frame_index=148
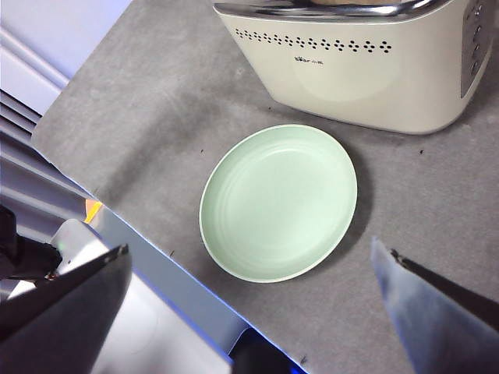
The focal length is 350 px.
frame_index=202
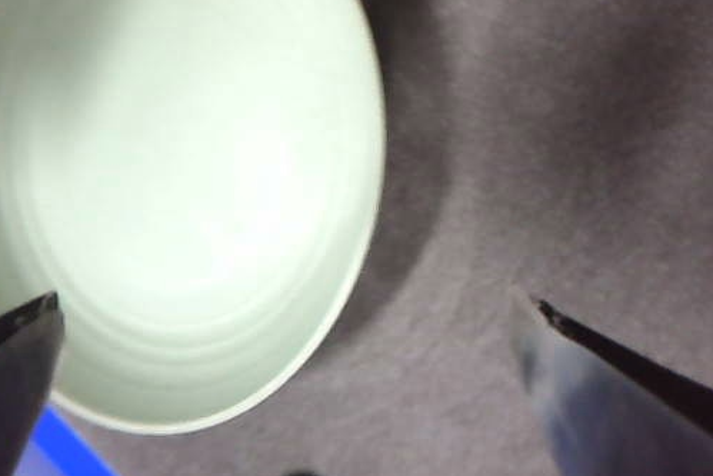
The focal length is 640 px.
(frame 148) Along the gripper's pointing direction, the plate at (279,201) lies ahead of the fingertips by 0.276 meters.
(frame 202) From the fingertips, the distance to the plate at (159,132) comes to 0.127 meters.
